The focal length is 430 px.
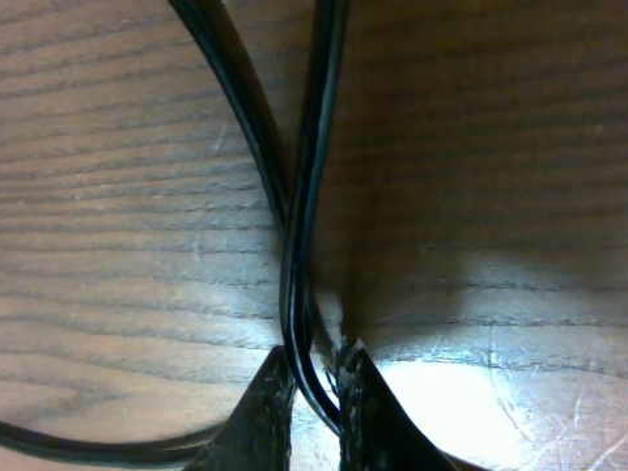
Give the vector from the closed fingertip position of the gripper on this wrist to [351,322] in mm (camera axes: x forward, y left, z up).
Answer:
(0, -10, 15)

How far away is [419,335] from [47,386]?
109 millimetres

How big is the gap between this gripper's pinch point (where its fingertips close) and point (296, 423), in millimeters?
19

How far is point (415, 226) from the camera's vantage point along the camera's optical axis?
0.085 meters

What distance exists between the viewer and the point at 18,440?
0.447ft

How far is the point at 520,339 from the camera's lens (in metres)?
0.088

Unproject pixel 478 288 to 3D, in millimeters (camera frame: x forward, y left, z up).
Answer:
(86, -33, -11)

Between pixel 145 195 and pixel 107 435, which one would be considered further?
pixel 107 435

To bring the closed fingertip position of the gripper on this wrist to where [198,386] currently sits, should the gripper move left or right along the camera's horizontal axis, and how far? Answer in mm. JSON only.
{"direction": "left", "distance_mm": 29}

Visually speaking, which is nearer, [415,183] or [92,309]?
[415,183]

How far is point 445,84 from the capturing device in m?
0.075

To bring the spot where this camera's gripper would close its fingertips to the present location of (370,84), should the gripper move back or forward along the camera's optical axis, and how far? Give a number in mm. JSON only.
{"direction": "back", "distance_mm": 18}

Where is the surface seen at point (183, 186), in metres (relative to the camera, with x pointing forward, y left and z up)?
(0.092, 0.028, 0.011)

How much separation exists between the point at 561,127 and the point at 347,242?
44 mm

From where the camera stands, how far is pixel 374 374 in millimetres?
79

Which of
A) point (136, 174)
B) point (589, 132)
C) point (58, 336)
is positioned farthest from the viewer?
point (58, 336)

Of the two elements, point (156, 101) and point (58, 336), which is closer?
point (156, 101)

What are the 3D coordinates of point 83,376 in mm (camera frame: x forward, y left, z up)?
(119, 66, -40)

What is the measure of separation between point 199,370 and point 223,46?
7.8 centimetres

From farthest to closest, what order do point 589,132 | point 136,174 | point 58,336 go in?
point 58,336, point 136,174, point 589,132

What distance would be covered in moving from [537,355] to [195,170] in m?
0.081

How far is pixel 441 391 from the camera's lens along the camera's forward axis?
97 millimetres

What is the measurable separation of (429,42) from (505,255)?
42 millimetres

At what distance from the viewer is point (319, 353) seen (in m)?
0.099

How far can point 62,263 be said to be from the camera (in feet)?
0.350

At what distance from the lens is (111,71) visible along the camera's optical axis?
8.6 centimetres

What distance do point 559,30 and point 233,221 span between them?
69 millimetres
